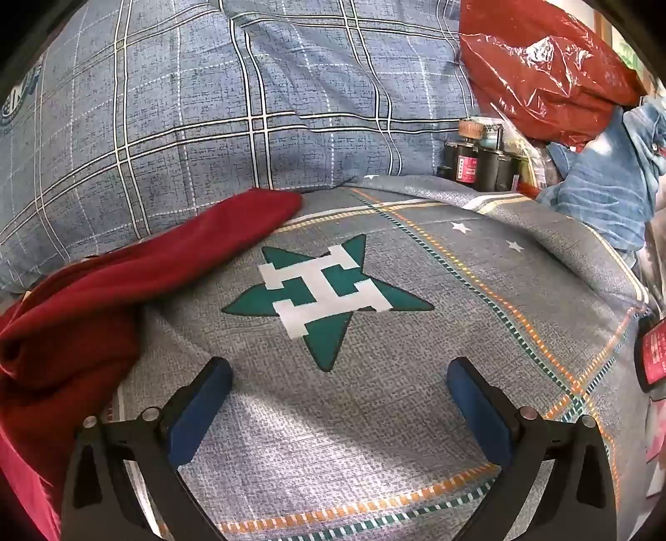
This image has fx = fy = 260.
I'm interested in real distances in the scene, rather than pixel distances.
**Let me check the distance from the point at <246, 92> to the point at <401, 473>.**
~30.2 centimetres

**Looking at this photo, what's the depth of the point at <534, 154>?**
Roughly 21.0 centimetres from the viewpoint.

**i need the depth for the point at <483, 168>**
Approximately 25.5 centimetres.

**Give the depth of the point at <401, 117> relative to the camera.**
About 25.1 centimetres from the camera.

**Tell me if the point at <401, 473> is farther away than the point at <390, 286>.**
nope

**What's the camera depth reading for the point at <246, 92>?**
The camera is 18.6 centimetres from the point at <246, 92>.

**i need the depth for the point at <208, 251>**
15.4 centimetres or so.

